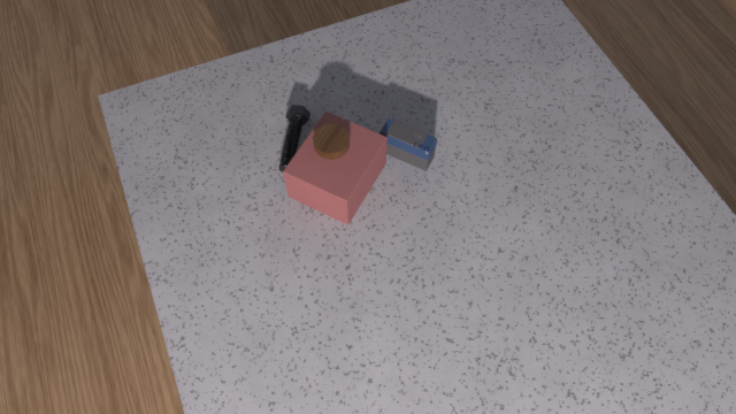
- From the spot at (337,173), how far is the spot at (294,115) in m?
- approximately 0.12 meters
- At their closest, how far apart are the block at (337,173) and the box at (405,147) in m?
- approximately 0.01 meters
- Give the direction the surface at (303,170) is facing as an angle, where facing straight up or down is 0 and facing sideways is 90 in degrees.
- approximately 0 deg
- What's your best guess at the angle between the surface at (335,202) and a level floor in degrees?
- approximately 89 deg
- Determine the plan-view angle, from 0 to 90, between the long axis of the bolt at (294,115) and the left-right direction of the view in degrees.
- approximately 82 deg
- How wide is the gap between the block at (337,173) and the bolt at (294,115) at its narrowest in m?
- approximately 0.01 meters
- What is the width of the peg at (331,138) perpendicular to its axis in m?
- approximately 0.04 meters
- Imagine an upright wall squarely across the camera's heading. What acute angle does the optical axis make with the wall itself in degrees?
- approximately 29 deg
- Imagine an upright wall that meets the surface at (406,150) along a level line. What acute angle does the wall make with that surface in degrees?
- approximately 1 deg
